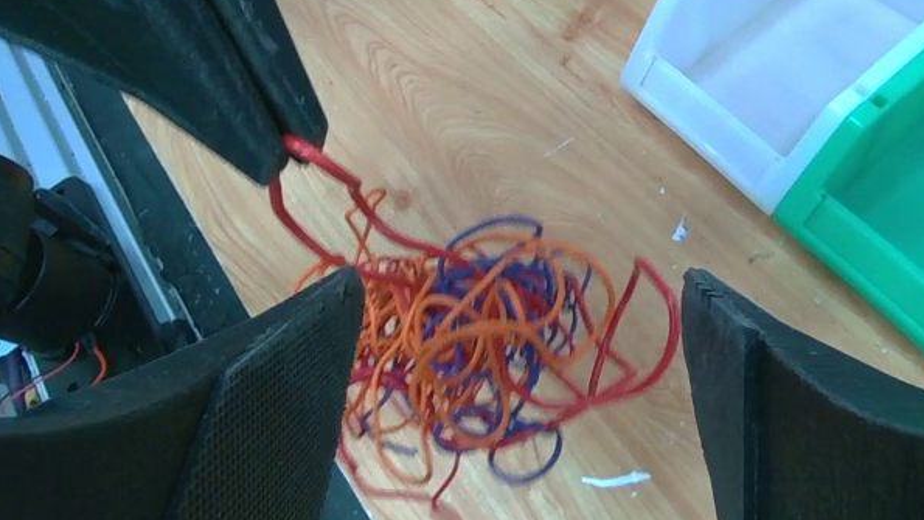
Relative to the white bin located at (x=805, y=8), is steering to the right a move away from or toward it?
toward
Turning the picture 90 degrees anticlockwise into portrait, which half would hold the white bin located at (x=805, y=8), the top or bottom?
top
